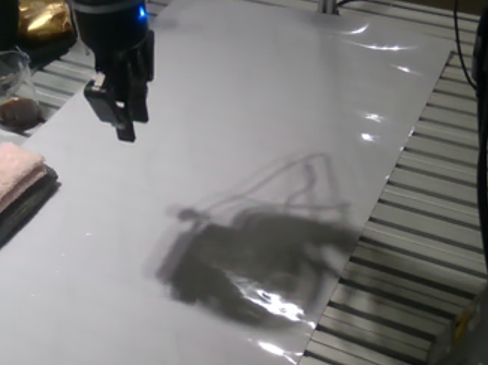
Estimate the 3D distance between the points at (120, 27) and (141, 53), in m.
0.071
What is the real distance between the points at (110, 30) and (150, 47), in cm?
11.1
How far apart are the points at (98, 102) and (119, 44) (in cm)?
6.8
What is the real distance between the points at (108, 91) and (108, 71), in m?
0.022
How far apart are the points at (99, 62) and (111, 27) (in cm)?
4.5
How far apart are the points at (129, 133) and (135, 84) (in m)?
0.063
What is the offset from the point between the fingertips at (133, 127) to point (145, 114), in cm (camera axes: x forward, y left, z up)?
0.9, -1.4, 1.9
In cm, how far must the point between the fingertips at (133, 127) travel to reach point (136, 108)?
2.6
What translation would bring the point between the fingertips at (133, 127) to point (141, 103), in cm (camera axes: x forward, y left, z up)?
-0.1, -0.9, 2.9
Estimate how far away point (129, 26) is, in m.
0.712
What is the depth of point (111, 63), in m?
0.738
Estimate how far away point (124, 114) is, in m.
0.789
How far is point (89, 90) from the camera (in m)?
0.736
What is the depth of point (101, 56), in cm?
73.3
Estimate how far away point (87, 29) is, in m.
0.715
